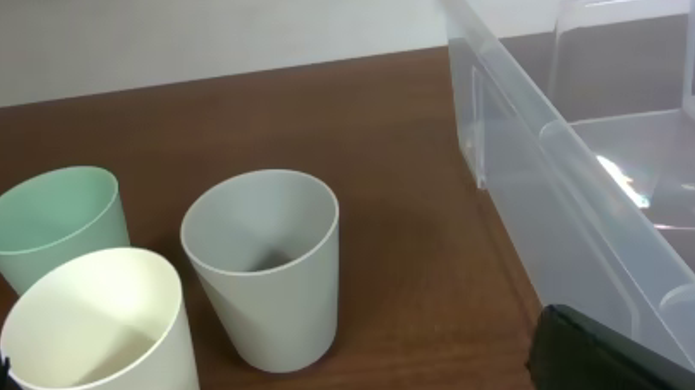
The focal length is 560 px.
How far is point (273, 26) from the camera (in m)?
0.61
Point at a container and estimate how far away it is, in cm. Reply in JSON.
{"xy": [634, 38], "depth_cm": 39.5}
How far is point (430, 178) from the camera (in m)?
0.41
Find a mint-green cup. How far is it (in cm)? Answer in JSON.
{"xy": [55, 219], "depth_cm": 34.5}
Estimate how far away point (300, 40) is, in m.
0.62
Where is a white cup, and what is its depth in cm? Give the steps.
Location: (261, 223)
Edges: (260, 171), (260, 368)
Span in the image = 368 - 171 = 197 px
True span ≈ 10.1 cm
Depth = focal length × true span / span in the image = 560 × 10.1 / 197 = 28.7 cm
